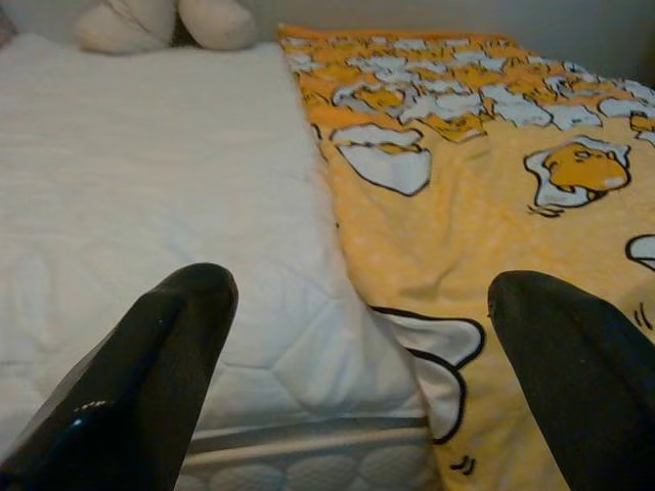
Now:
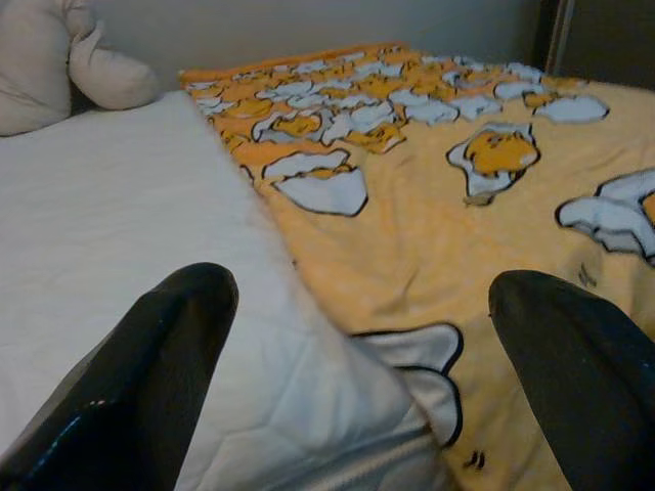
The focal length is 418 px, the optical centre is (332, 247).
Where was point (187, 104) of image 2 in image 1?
[278, 57]
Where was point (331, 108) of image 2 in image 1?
[417, 88]
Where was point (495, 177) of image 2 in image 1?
[571, 192]
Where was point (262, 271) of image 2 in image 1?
[304, 226]
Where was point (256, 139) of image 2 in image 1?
[334, 103]
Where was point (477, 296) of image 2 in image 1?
hidden
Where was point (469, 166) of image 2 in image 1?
[545, 174]
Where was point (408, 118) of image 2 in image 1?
[495, 114]
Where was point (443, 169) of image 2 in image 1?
[516, 171]
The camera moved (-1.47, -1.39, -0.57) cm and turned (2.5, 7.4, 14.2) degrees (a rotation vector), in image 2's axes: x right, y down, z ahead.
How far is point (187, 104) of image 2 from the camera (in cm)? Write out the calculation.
In image 1: (278, 57)
Lens distortion: small
With the camera's turn undone = (278, 57) rotated by (-2.5, -7.4, -14.2) degrees = (180, 99)
Shift in x = 180 - 187 = -7 px, too small to triangulate
Depth by eye ≈ 105.3 cm
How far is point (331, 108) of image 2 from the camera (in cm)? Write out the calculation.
In image 1: (417, 88)
Lens distortion: small
With the camera's turn undone = (417, 88) rotated by (-2.5, -7.4, -14.2) degrees = (324, 101)
Shift in x = 324 - 331 = -7 px, too small to triangulate
Depth by eye ≈ 86.9 cm
